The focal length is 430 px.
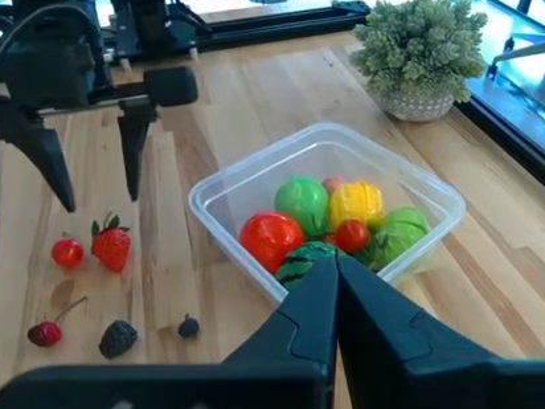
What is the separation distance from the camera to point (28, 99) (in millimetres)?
306

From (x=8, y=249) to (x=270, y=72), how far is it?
1.371 feet

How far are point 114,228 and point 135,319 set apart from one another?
110 millimetres

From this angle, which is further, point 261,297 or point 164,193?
point 164,193

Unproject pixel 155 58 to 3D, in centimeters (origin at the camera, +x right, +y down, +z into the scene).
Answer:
(-18.7, -23.4, 70.0)

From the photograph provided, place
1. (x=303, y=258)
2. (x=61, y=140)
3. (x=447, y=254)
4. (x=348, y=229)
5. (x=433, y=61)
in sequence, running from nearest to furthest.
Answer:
(x=303, y=258), (x=348, y=229), (x=447, y=254), (x=433, y=61), (x=61, y=140)

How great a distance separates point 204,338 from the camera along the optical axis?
33.3 cm

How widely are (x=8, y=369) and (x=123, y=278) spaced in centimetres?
10.3

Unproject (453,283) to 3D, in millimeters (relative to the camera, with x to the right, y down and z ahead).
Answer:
(151, 66, 352)

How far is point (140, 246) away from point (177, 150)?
0.151m

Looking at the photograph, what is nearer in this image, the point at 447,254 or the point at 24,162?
the point at 447,254

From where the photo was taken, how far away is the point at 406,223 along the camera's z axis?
1.095 feet

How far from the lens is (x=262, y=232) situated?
0.343 meters

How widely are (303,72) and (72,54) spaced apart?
1.331 ft

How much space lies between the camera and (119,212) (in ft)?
1.453

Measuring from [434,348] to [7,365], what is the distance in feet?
1.176

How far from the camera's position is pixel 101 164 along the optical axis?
504 millimetres

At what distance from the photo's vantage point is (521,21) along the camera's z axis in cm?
323.3

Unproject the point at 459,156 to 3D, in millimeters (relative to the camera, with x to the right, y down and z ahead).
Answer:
(212, -54, 476)

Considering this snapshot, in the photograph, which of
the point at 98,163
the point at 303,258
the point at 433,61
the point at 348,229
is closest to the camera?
the point at 303,258

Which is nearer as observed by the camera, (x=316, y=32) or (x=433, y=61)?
(x=433, y=61)

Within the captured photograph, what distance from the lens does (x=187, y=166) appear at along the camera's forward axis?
49.2cm

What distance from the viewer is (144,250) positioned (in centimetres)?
40.3
